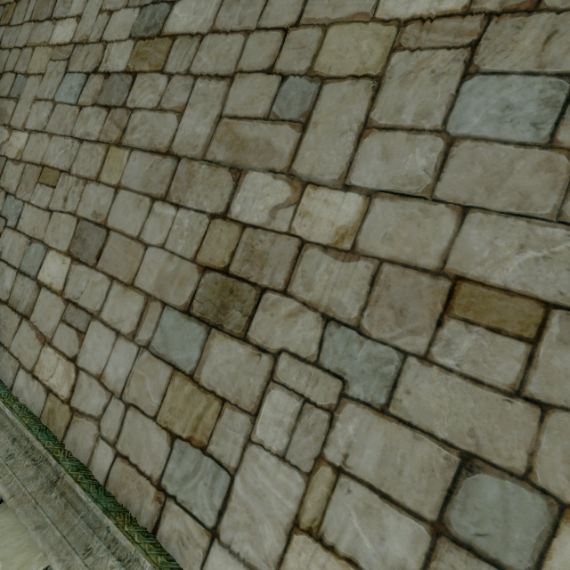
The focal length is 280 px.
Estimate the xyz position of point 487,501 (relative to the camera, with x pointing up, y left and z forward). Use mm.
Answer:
(-908, -848, 1193)

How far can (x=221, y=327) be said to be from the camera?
183cm

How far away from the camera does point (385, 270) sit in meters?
1.50

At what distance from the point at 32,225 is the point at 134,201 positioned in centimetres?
144

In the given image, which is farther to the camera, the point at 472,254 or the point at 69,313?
the point at 69,313

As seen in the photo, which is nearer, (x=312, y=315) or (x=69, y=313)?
(x=312, y=315)

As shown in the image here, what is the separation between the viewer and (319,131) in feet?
5.82

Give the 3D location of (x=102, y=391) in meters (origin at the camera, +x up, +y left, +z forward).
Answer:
(-0.80, 1.37, 2.15)

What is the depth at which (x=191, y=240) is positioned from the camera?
80.6 inches

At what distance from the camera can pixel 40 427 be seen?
233cm

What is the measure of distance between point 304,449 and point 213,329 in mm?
881

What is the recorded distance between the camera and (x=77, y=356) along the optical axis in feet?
7.66

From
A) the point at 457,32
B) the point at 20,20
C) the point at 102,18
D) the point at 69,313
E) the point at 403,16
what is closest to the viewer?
the point at 457,32

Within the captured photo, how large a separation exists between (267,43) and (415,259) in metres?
1.89

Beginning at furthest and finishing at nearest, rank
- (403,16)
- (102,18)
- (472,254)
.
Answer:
1. (102,18)
2. (403,16)
3. (472,254)

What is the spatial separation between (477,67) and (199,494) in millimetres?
2825

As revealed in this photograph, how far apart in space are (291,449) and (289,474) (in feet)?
0.41

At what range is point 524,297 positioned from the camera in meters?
1.25

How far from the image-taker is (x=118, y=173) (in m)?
2.48

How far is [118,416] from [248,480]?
1.09 m

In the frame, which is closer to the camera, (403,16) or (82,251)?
(403,16)

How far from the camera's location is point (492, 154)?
4.55ft

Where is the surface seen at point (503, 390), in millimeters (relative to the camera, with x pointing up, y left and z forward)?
(-455, -942, 1228)
